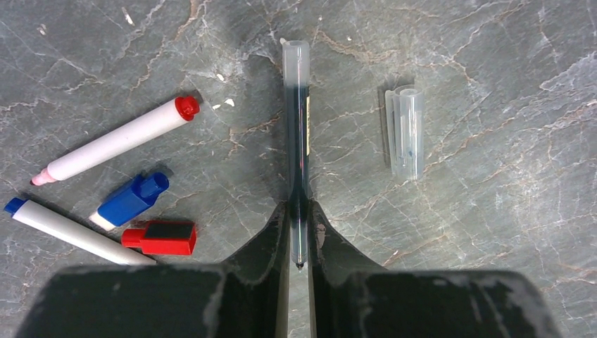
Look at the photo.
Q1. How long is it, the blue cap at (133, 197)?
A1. 1.3 inches

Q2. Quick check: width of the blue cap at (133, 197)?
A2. 0.6 inches

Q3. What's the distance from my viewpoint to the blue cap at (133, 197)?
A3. 5.2 inches

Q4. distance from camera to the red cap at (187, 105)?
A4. 4.5 inches

